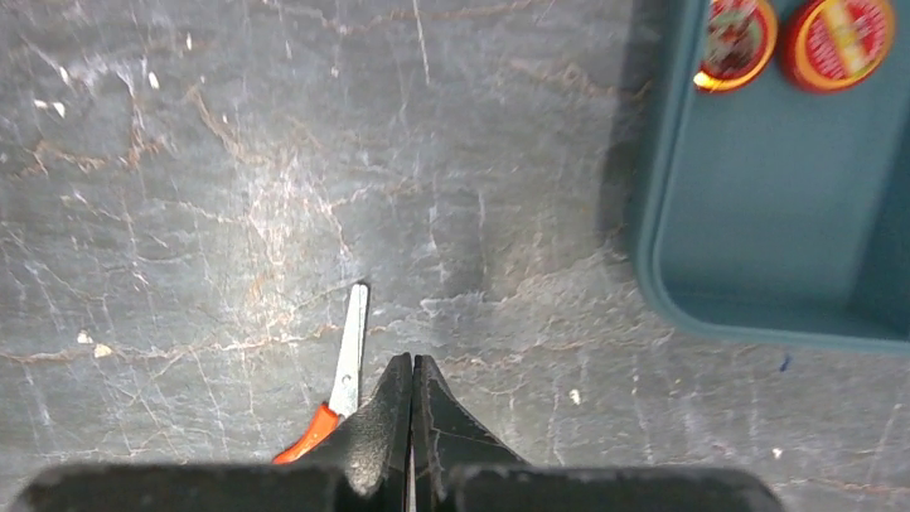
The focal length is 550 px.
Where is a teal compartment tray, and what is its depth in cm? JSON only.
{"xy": [793, 204], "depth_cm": 16.0}
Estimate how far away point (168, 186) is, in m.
0.170
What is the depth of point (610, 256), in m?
0.169
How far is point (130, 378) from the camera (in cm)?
18.9
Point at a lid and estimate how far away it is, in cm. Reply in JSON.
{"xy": [842, 30], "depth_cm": 14.0}
